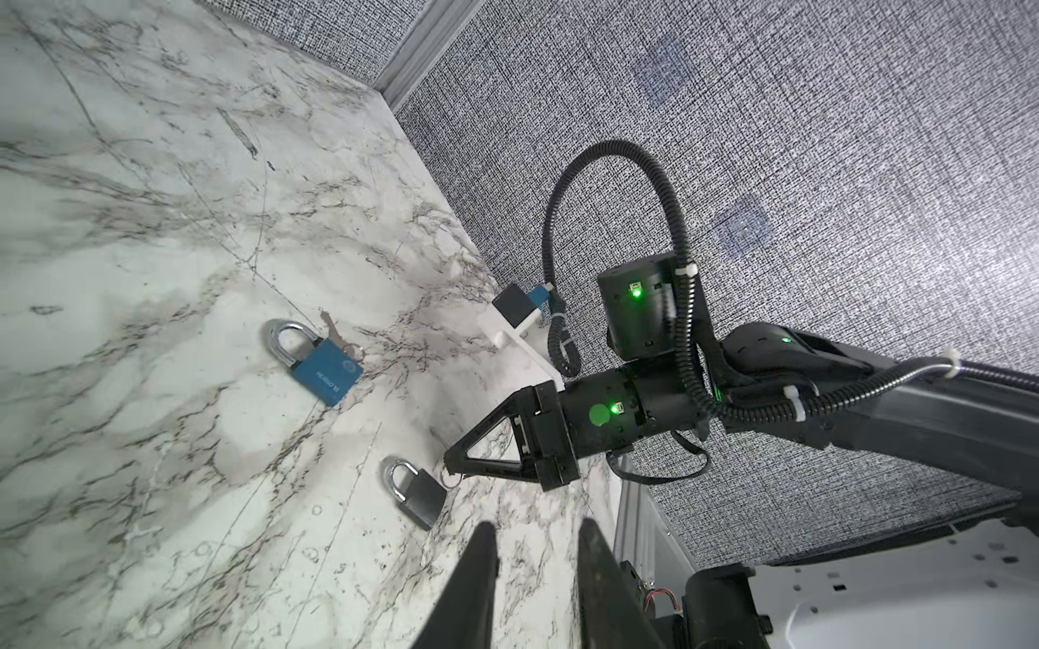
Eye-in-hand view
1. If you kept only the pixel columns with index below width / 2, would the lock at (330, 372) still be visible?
yes
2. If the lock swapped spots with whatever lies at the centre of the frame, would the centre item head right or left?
left
